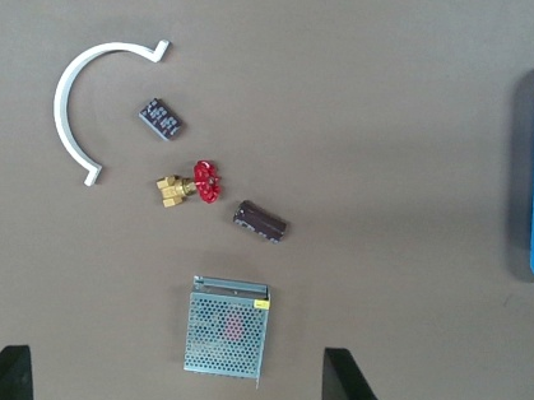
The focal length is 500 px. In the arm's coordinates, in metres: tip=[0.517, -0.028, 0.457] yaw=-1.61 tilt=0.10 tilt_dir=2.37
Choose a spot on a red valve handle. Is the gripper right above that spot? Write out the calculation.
Red valve handle: pixel (205, 173)
Where the gripper would land: (225, 177)
Error right in the picture ≈ -0.022 m
Error up in the picture ≈ 0.011 m
Picture right, in the arm's axes = (cos(yaw), sin(yaw)) = (cos(-1.61), sin(-1.61)) = (-0.039, -0.999)
Picture up, in the arm's axes = (-sin(yaw), cos(yaw)) = (0.999, -0.039)
Move = error right × picture right + error up × picture up = -0.022 × (-0.039, -0.999) + 0.011 × (0.999, -0.039) = (0.012, 0.022) m
Goal = tip + move = (0.517, -0.028) + (0.012, 0.022) = (0.529, -0.006) m
Length of the move = √(0.012² + 0.022²) = 0.025 m
Lined up (within 0.02 m)? 0.025 ≥ 0.02, so no
